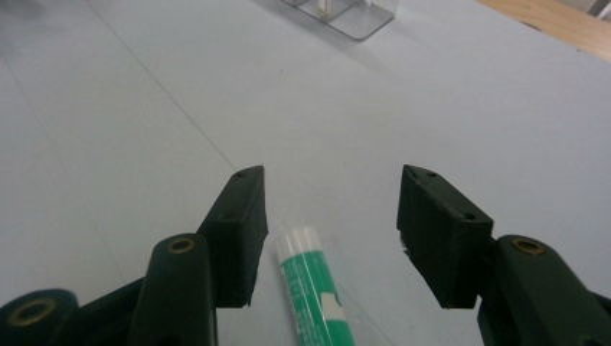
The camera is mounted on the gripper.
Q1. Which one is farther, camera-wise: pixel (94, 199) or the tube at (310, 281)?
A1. pixel (94, 199)

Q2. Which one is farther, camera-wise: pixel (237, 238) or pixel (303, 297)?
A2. pixel (303, 297)

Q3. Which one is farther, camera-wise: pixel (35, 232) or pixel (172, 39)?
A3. pixel (172, 39)

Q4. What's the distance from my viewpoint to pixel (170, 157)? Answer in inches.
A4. 8.9 in

